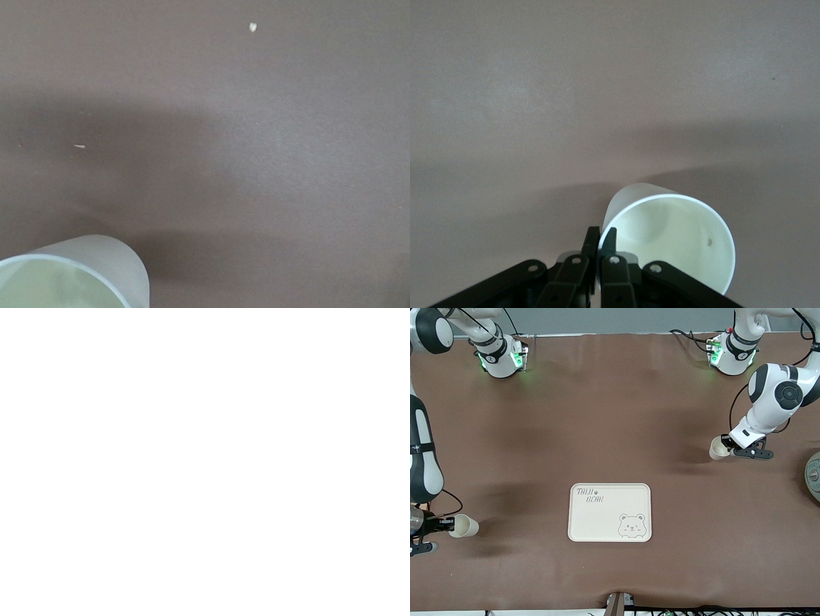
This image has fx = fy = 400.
Under 10 cm from the camera, the spot at pixel (6, 296)? Answer yes or no. no
Guess how far the spot at pixel (124, 26) is from the lens. No need to be exact. 24 cm
Find the distance between the spot at pixel (276, 155) and the camera. No need to be exact. 25 cm
Distance of the spot at pixel (1, 23) relative to the spot at pixel (276, 155)? No need to be exact. 19 cm
If I'm looking through this camera, how far away is the spot at pixel (49, 135)? No need to be exact. 24 cm
Camera-to-spot at pixel (40, 143) range? No need to be exact. 24 cm
